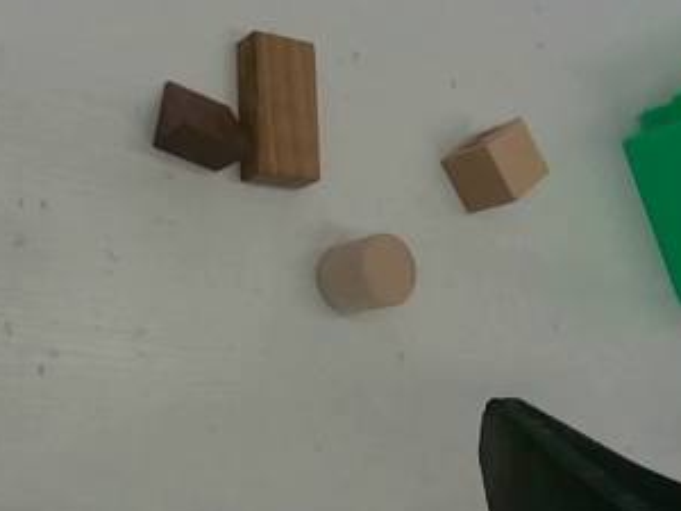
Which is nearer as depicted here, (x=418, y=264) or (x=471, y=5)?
(x=418, y=264)

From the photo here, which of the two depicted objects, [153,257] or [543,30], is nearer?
[153,257]

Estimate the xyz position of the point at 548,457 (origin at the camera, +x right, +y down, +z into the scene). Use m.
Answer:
(0.027, 0.027, 0.118)

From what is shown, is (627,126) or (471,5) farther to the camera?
(627,126)

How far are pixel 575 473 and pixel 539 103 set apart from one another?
15.36 inches

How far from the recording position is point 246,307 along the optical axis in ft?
1.140

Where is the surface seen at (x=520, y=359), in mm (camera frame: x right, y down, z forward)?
(87, 51, 437)

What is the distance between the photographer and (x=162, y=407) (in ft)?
1.044

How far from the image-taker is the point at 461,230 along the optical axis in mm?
427

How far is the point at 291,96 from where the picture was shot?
1.182 feet

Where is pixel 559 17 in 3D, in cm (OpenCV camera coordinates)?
(11.7, -12.8, 49.9)

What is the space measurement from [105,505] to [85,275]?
0.081 m

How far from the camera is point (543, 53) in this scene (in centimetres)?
48.5

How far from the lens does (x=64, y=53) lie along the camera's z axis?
32.0cm

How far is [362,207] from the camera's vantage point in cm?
39.2

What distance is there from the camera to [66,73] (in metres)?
0.319

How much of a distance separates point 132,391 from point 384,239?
11.6 centimetres

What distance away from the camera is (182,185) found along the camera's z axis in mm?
340

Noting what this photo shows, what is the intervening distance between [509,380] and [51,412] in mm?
227

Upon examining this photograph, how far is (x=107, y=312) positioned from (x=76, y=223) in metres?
0.034

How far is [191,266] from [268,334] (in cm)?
4.2

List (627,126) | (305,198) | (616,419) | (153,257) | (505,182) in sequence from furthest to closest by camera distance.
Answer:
(627,126) > (616,419) > (505,182) > (305,198) > (153,257)

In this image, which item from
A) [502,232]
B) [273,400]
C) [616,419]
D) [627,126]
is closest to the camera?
[273,400]
